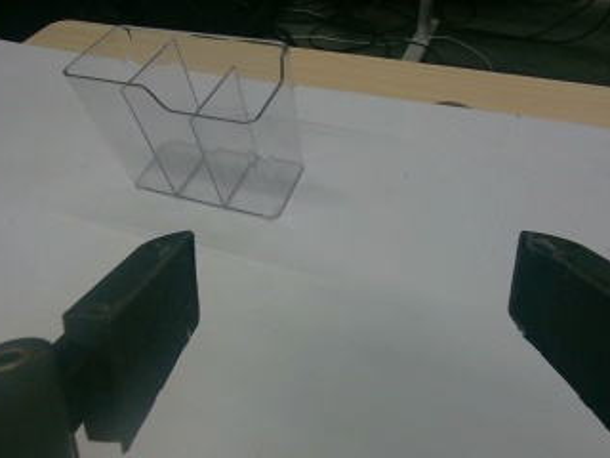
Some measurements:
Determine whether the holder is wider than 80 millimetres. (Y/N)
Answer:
Y
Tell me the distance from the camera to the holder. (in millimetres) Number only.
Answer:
292
